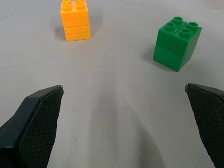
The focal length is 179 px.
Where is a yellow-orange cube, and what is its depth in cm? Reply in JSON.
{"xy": [76, 19], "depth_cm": 21.5}
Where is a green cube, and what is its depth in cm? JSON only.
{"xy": [177, 43], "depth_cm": 17.0}
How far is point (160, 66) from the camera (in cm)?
19.8
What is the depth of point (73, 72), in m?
0.20
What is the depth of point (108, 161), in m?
0.13
